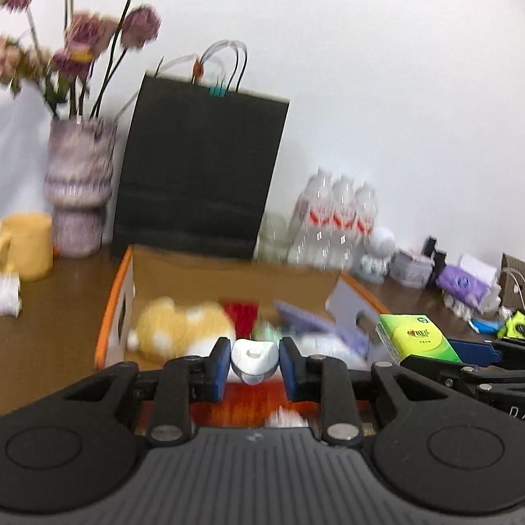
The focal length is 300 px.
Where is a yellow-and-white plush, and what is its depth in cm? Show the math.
Location: (181, 329)
Endpoints: (128, 335), (230, 319)
Size in the image = sqrt((230 - 128)**2 + (335 - 319)**2) = 103 px
Real size ~ 10.7 cm
Depth = focal length * real size / size in the image = 300 * 10.7 / 103 = 31.2 cm
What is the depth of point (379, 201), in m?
0.71
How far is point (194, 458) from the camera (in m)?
0.05
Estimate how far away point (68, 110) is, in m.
0.38
